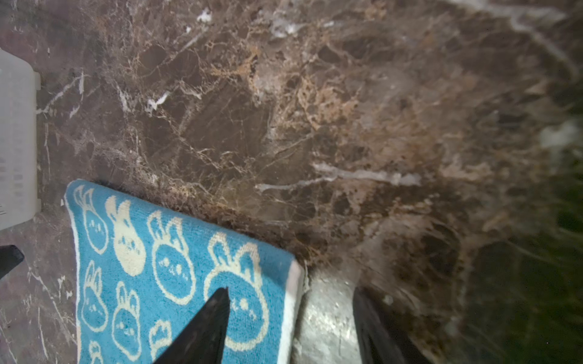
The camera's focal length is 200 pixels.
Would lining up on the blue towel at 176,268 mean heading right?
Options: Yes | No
No
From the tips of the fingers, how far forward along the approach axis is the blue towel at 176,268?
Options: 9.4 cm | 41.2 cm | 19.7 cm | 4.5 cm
4.5 cm
